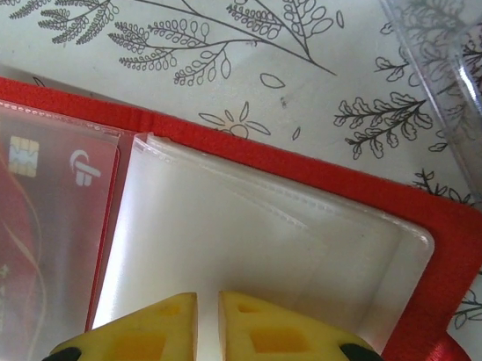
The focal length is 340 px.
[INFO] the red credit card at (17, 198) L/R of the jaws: Left.
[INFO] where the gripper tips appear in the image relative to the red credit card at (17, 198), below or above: Below.
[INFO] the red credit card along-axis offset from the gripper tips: 2.2 centimeters.
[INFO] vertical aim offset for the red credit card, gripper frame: Up: 2.3 centimeters.
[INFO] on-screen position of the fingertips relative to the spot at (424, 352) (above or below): Above.
